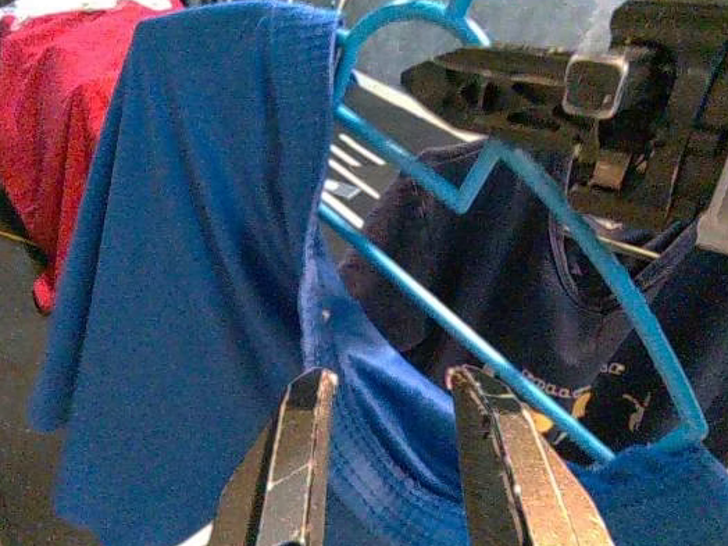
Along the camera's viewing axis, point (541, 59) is 7.1 inches out.
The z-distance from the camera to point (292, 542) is 2.7 inches.
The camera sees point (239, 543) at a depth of 2.7 inches.
